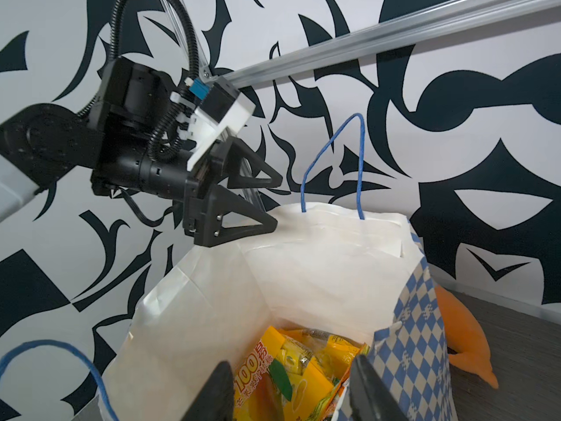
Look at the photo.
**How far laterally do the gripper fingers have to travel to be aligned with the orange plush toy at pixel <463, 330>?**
Roughly 224 millimetres to the right for the orange plush toy at pixel <463, 330>.

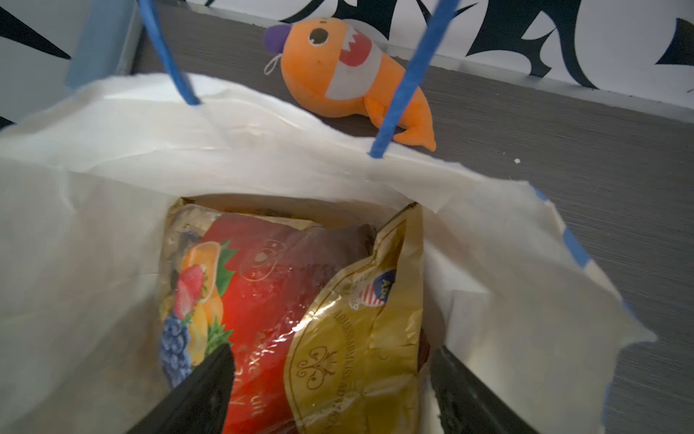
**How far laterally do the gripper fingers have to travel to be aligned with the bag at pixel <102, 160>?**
Roughly 119 millimetres to the left for the bag at pixel <102, 160>.

